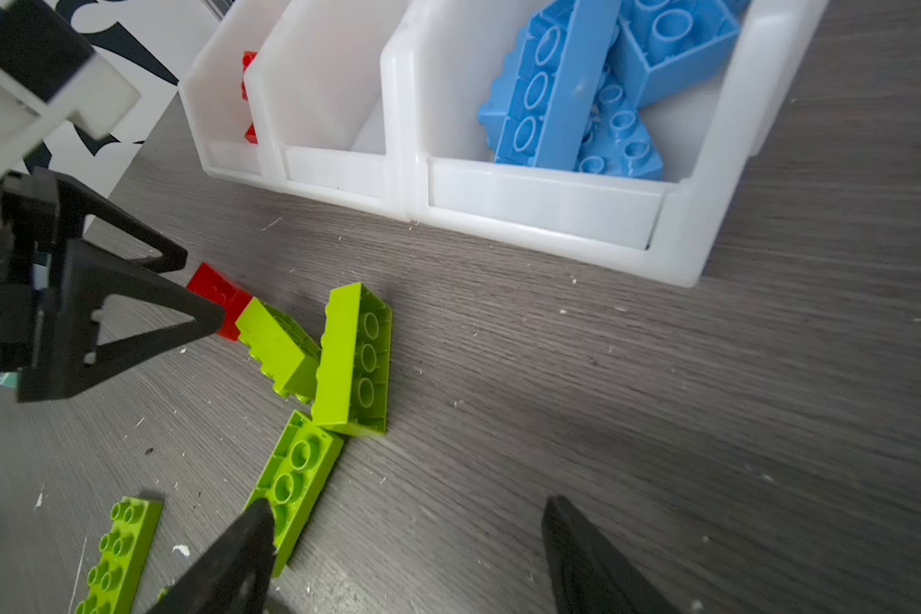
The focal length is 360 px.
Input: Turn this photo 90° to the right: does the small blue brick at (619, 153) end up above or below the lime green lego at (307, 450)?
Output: below
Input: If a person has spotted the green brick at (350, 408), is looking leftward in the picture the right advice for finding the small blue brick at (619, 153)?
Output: no
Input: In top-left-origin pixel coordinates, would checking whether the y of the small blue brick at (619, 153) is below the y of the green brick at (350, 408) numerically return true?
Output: yes
